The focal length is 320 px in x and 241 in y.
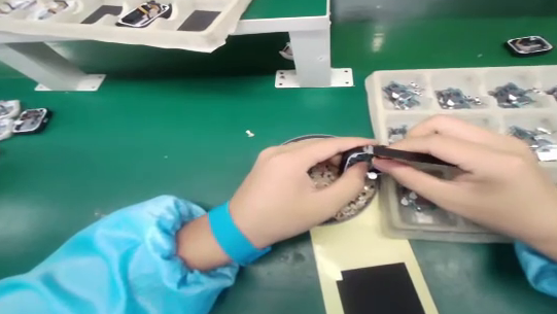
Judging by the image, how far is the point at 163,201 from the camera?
293mm

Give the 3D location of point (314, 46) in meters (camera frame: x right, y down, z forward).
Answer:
(0.037, -0.150, 0.307)

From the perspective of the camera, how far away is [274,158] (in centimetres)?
25.2

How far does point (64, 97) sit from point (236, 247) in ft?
1.283

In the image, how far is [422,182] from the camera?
24.1 cm

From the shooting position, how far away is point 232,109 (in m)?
0.409

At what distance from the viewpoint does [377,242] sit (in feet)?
1.008

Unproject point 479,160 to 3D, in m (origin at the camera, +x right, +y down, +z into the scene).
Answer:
(0.126, 0.002, 0.201)

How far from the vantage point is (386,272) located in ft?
0.974

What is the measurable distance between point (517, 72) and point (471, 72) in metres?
0.047

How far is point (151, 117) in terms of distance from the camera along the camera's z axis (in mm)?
419

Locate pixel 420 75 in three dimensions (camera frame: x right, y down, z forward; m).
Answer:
(0.166, -0.124, 0.350)

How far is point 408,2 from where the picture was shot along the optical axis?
0.651 m

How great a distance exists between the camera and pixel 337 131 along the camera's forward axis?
390mm
